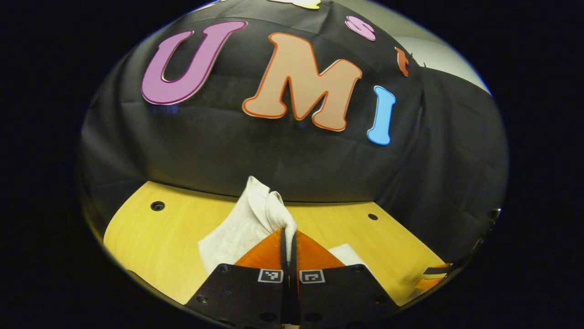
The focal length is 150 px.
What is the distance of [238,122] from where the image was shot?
0.316 meters

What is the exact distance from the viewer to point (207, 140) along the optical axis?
0.317 metres

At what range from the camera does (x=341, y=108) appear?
36.9 cm

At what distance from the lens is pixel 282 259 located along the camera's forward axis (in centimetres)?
8.2

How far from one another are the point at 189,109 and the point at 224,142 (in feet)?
0.447

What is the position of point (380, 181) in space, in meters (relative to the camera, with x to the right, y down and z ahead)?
(0.430, 0.078, 0.610)

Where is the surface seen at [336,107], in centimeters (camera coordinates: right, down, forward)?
(12.6, -19.0, 36.1)

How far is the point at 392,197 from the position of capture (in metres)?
0.733

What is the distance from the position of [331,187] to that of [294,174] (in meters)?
0.165

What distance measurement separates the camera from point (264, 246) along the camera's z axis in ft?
0.318

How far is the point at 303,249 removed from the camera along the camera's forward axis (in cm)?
9.5

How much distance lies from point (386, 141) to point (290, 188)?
1.438ft

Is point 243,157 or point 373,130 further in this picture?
point 373,130

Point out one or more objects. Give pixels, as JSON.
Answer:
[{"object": "trousers", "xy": [248, 224]}]

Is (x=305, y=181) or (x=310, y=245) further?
(x=305, y=181)

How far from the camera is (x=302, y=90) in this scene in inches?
12.35

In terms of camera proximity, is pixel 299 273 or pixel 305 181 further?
pixel 305 181

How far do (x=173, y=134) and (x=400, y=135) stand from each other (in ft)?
2.784
